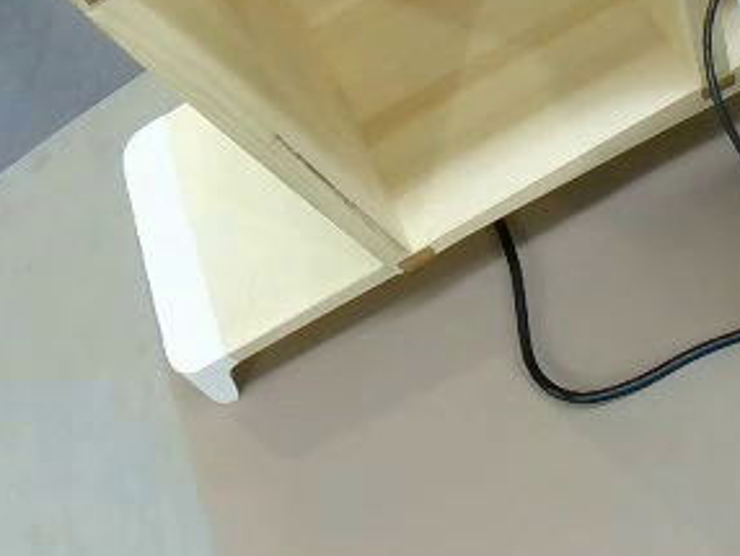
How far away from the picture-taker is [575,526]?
1.630 ft

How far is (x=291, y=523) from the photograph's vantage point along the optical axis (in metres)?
0.570

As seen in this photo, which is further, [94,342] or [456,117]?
[94,342]

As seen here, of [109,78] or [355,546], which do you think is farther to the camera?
[109,78]

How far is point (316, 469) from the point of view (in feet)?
1.883

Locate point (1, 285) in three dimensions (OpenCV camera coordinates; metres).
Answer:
(-0.735, 0.011, 1.769)

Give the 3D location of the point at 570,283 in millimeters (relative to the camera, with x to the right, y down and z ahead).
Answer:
(117, 3, 542)

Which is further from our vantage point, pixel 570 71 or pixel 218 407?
pixel 218 407

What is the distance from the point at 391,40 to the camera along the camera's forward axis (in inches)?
22.31

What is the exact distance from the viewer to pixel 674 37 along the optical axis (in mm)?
465

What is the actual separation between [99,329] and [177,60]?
136.2cm

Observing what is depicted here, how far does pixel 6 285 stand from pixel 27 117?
0.345 m

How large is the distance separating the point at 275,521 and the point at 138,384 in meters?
1.036

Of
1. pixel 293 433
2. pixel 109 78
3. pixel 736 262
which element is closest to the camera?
pixel 736 262

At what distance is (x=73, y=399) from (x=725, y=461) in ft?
4.414

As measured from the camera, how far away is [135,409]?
1.542 metres

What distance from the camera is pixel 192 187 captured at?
24.62 inches

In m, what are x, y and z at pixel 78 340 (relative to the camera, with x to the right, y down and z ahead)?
(-0.528, 0.107, 1.639)

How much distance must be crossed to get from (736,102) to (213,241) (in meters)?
0.340

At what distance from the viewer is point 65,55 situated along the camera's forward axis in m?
1.840

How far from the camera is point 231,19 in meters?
0.410

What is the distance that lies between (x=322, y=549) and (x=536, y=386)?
0.541 feet

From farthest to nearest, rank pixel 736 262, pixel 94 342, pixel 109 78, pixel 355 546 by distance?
pixel 109 78, pixel 94 342, pixel 355 546, pixel 736 262
